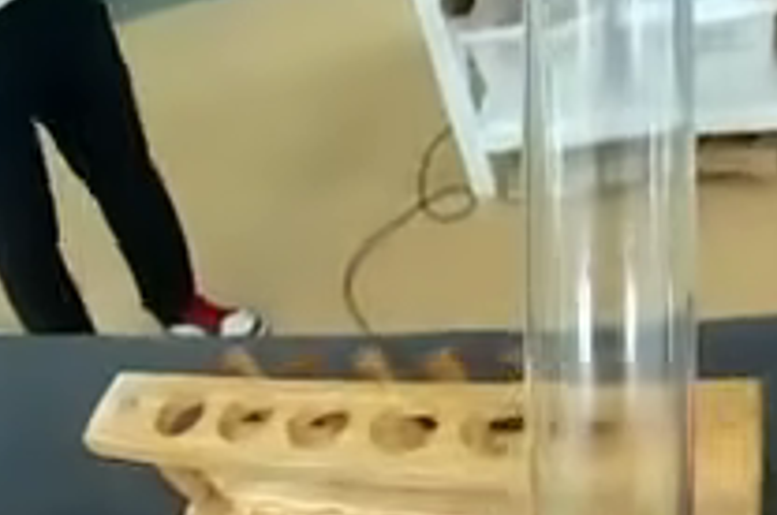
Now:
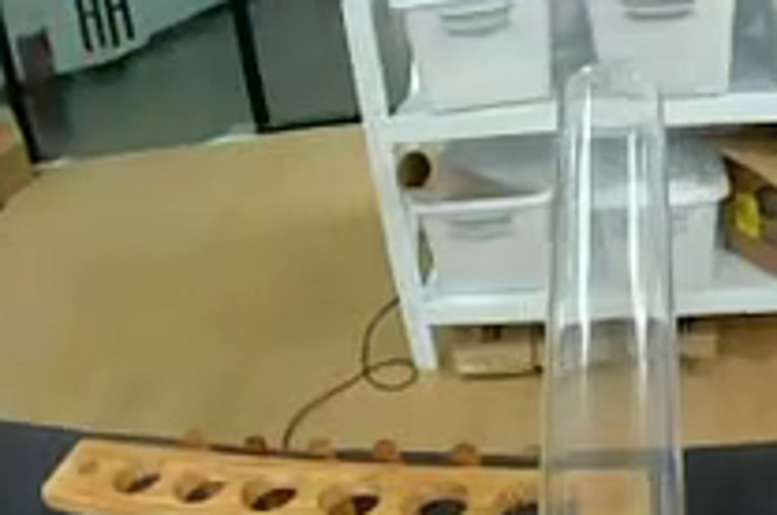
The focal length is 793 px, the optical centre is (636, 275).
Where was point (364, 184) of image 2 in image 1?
[407, 15]
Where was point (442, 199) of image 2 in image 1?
[490, 25]
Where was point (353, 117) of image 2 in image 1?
out of view
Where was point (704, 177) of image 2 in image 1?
out of view
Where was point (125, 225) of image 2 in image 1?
[166, 82]
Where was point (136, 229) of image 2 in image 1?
[178, 84]
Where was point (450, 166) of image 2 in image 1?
out of view
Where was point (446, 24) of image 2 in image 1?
out of view
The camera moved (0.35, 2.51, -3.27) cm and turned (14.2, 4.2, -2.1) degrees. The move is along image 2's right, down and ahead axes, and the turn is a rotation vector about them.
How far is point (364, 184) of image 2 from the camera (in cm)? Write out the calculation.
In image 1: (407, 15)
Lens distortion: too large to triangulate
Estimated depth ≈ 269.6 cm
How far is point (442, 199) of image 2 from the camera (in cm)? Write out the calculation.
In image 1: (490, 25)
Lens distortion: too large to triangulate
Estimated depth ≈ 154.7 cm
